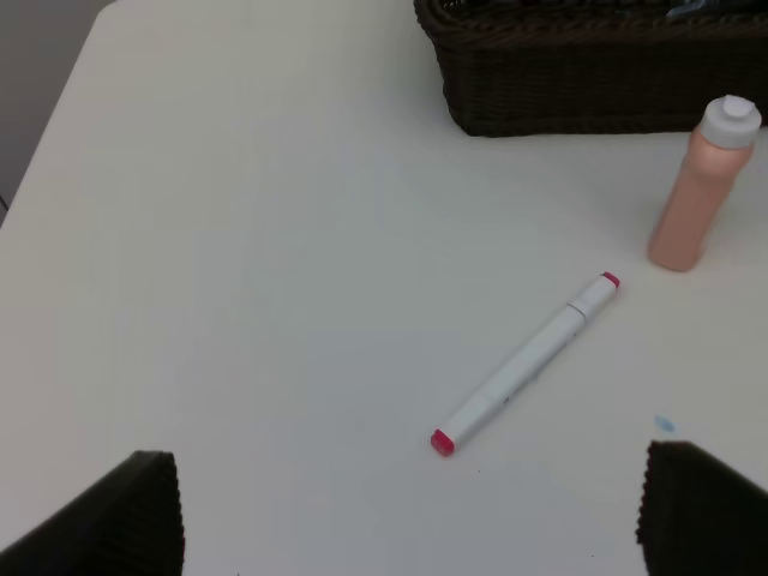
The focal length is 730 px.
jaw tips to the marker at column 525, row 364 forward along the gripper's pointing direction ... 24 cm
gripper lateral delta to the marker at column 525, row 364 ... right by 7 cm
